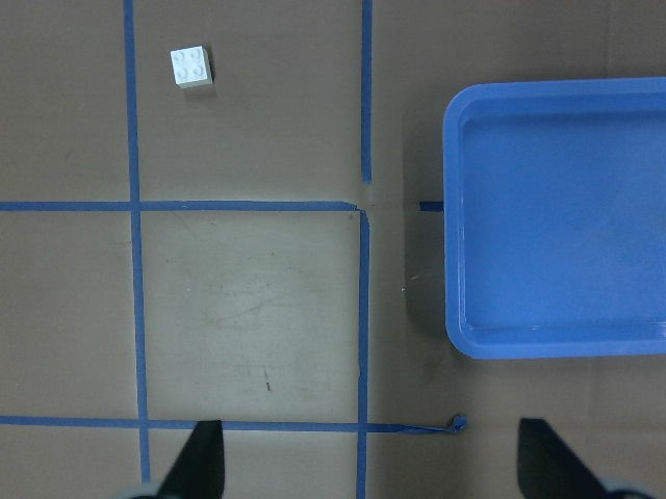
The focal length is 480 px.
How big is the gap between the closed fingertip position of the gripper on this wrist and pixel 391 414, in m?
0.38

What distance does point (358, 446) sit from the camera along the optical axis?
1.722 ft

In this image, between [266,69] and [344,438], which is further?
[344,438]

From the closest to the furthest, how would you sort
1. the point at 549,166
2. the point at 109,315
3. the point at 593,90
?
the point at 593,90
the point at 549,166
the point at 109,315

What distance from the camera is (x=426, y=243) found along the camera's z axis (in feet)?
1.64

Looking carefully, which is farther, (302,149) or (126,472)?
(126,472)

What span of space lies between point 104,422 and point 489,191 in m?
0.48

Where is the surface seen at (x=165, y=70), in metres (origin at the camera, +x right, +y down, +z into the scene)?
(-0.176, -0.183, 0.492)

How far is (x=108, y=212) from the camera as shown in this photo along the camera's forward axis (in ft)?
1.67

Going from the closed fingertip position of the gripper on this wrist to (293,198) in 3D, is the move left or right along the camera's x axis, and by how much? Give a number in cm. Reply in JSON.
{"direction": "left", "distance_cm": 5.7}

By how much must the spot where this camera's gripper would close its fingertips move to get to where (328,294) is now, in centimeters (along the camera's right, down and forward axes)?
(-2.2, -1.0, 34.9)

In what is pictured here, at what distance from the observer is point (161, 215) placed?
0.51 m

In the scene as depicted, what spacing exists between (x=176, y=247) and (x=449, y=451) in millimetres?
366

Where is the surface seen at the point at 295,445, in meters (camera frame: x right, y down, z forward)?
(-0.047, 0.216, 0.528)

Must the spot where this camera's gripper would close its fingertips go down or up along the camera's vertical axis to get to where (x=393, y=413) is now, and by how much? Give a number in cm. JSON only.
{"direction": "down", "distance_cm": 11.9}

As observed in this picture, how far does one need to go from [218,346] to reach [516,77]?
0.42 metres

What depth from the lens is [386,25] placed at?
0.48 m

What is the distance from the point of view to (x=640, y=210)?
1.592 feet

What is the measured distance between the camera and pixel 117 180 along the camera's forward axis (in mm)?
505

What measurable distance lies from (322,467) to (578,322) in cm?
31.5

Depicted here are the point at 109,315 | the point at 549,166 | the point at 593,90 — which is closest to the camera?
the point at 593,90

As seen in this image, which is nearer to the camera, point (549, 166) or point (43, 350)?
point (549, 166)

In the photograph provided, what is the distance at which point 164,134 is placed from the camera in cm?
49.9

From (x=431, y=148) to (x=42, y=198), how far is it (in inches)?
16.24

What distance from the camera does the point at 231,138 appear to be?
49.7 centimetres

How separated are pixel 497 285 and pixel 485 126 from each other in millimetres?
163

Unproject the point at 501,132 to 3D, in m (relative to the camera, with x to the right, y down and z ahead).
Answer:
(0.164, -0.117, 0.482)
